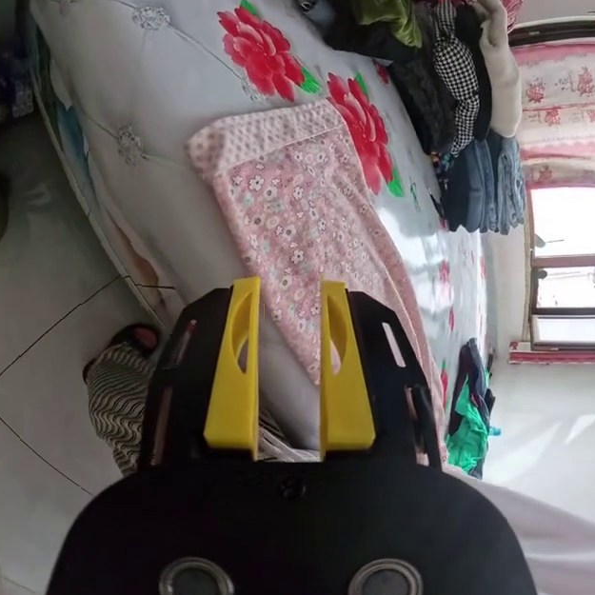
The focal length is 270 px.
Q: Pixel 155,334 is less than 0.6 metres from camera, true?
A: No.
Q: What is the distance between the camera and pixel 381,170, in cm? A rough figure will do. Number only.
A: 39
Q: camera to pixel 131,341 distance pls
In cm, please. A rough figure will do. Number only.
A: 75
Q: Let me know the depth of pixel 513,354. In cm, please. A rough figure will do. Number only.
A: 197
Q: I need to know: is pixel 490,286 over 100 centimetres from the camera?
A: Yes.
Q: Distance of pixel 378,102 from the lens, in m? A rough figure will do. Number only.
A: 0.40
